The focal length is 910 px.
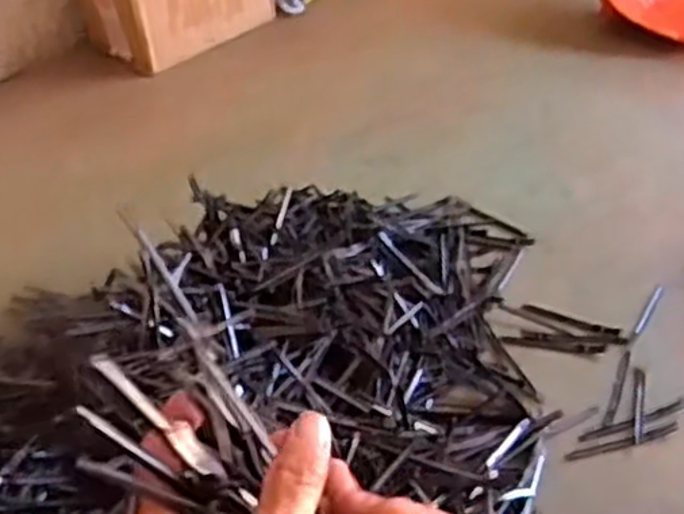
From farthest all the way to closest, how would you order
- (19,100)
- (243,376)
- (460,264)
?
(19,100) → (460,264) → (243,376)

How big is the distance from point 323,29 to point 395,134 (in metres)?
0.259

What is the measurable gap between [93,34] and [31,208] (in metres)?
0.329

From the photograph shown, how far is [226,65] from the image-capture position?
1137mm

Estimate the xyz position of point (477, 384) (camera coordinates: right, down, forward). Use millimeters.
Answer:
(112, 105, 735)

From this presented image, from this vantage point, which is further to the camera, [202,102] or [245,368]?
[202,102]

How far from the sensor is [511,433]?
0.688m

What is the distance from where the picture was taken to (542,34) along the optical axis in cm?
118.4

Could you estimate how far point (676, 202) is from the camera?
885mm

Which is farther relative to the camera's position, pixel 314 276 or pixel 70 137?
pixel 70 137

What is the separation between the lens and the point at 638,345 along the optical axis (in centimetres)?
75.5

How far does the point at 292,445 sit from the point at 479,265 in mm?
520

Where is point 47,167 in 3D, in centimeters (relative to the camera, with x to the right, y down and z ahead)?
(-32.4, -9.9, 105.2)

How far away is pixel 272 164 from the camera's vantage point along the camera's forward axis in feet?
3.327

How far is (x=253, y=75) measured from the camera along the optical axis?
111.3cm

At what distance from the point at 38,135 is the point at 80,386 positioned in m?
0.543

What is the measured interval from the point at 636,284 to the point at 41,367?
50.1cm

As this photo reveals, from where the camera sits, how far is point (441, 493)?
25.17 inches

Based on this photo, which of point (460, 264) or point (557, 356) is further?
point (460, 264)

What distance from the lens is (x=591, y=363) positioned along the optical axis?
0.751 metres

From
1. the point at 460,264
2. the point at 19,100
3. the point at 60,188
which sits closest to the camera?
the point at 460,264

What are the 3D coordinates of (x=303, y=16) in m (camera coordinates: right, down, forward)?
(-0.050, -0.328, 1.261)

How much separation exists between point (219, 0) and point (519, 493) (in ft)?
2.596
